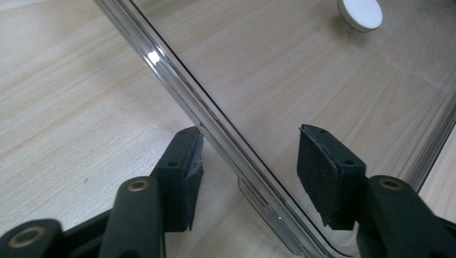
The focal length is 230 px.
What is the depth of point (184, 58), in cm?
14.0
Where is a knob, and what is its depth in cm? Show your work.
Position in the image: (360, 12)
Opposite edges: (341, 16), (382, 16)
Size in pixels = 382 - 341 = 41 px
Physical size ≈ 3.2 cm
Depth = focal length * physical size / size in pixels = 230 * 3.2 / 41 = 18.0 cm
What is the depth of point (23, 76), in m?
0.115
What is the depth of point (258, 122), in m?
0.135
